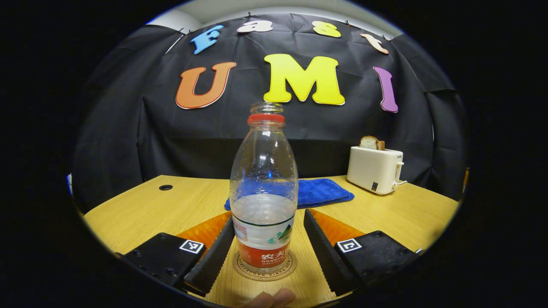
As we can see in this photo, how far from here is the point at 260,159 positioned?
9.7 cm

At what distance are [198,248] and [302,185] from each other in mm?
355

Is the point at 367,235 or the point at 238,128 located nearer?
the point at 367,235

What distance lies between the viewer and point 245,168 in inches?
3.86

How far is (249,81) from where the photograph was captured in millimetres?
463

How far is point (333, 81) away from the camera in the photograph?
0.47m

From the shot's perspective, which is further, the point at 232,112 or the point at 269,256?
the point at 232,112

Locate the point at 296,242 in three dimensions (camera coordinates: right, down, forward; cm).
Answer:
(3.9, 16.1, 18.1)

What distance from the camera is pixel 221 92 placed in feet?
1.51

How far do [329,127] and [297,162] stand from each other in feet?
0.66

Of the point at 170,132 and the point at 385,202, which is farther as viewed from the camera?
the point at 170,132

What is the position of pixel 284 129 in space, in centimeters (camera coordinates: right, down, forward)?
(4.3, -11.0, 48.3)

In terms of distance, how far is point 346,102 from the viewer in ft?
1.58

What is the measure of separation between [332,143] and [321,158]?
8.2cm

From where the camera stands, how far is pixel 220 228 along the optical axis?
10.4 cm

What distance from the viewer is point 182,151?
0.47 m

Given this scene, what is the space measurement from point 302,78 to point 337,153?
38.3 centimetres

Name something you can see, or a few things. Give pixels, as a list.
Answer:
- wooden table (141, 214)
- water bottle (264, 192)
- round coaster (264, 276)
